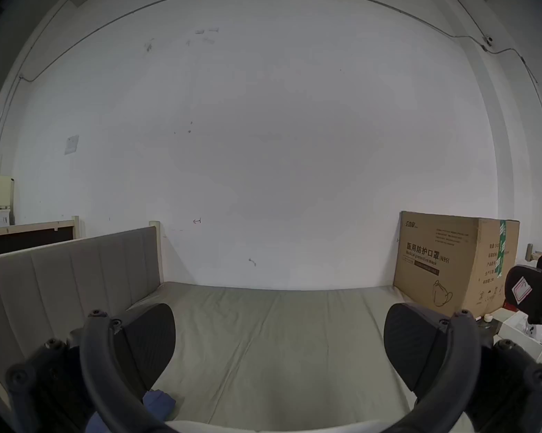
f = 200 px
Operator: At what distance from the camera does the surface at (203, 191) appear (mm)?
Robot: around 1112 millimetres
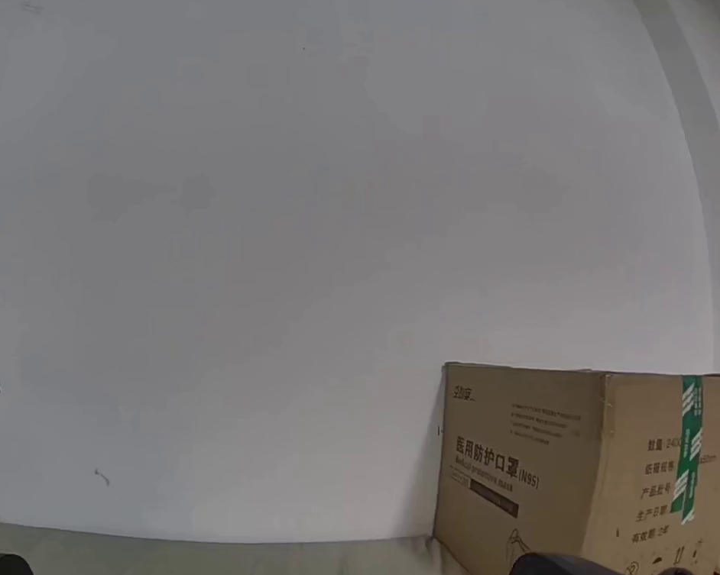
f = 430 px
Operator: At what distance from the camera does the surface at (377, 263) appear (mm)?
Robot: around 1199 millimetres
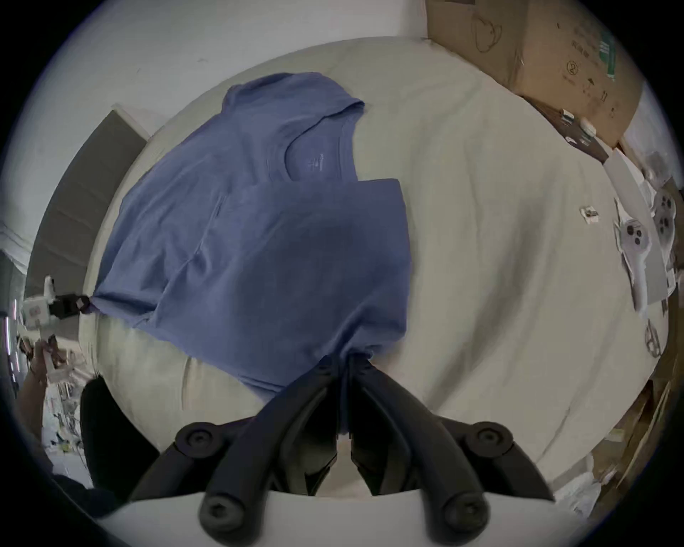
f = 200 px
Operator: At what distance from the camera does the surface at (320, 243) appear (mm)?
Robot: around 148 millimetres
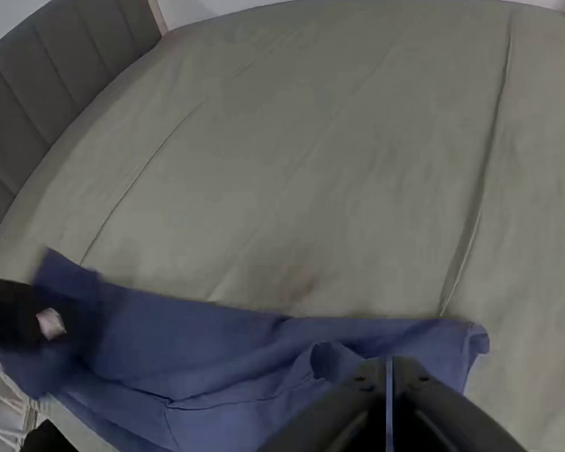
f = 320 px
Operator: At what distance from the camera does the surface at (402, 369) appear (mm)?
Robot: around 89 millimetres
